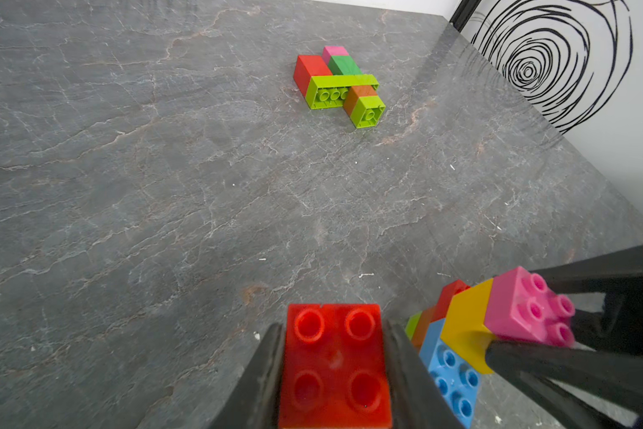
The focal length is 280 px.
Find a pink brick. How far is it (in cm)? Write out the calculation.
Location: (528, 314)
Edge pixels: (527, 341), (537, 274)
Span in the image = sqrt((537 - 527)**2 + (341 - 274)**2) = 68 px
True span ~ 3.4 cm
Depth = focal length * true span / span in the image = 280 * 3.4 / 68 = 14.0 cm
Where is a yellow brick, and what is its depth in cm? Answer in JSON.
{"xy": [466, 335], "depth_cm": 15.9}
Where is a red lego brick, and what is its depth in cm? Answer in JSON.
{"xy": [335, 389], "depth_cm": 8.1}
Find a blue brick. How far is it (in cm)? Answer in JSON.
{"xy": [455, 377], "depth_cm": 16.7}
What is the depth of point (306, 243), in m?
0.25
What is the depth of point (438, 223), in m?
0.31
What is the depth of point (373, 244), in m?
0.27
